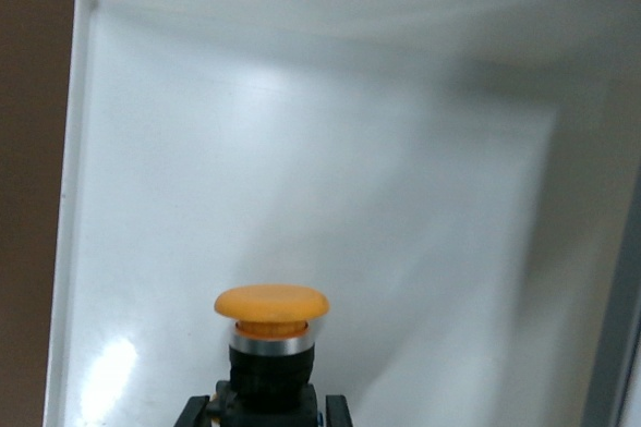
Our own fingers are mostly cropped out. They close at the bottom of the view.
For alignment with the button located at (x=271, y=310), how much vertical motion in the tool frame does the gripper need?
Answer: In the end effector frame, the vertical misalignment between the approach axis and the button located at (x=271, y=310) is 4.6 centimeters up.
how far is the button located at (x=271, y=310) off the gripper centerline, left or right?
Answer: The sideways correction needed to align the end effector with the button located at (x=271, y=310) is 0.3 centimeters right.
